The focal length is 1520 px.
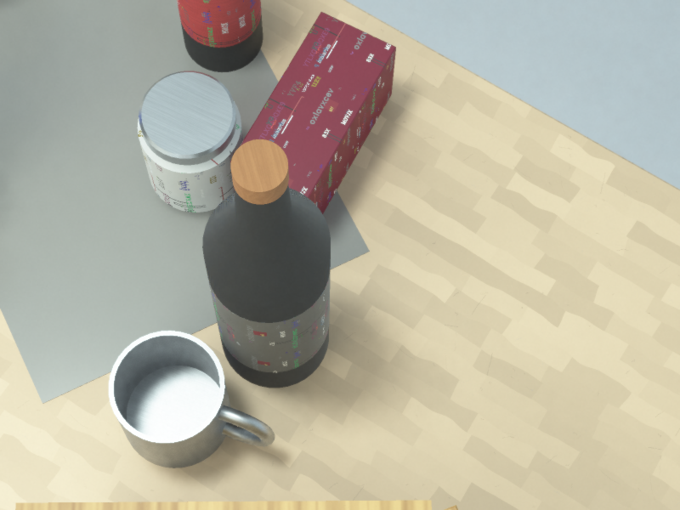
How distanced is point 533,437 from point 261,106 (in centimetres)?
31.6

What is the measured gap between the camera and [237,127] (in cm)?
104.3

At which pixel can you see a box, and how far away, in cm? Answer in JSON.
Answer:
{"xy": [326, 104], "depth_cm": 105.3}

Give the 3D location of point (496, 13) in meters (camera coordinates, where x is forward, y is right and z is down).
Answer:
(1.899, 0.196, -0.302)

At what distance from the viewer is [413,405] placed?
1.060 meters

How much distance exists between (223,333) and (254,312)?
0.097 metres

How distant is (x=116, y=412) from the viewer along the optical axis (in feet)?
3.211

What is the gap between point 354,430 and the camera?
41.48 inches

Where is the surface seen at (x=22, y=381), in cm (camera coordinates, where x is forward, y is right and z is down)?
(106.3, -22.2, 8.8)

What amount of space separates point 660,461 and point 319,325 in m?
0.262

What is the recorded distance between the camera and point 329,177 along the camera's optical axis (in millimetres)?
1064

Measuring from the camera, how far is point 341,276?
1.092m

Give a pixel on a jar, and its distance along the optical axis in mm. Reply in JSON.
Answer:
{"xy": [189, 139], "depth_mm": 1020}

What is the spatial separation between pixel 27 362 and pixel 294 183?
228 millimetres

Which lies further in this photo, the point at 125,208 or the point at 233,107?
the point at 125,208

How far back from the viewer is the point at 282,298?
34.89 inches

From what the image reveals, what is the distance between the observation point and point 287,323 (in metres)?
0.929

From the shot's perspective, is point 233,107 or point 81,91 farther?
point 81,91

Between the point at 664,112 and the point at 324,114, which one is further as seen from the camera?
the point at 664,112
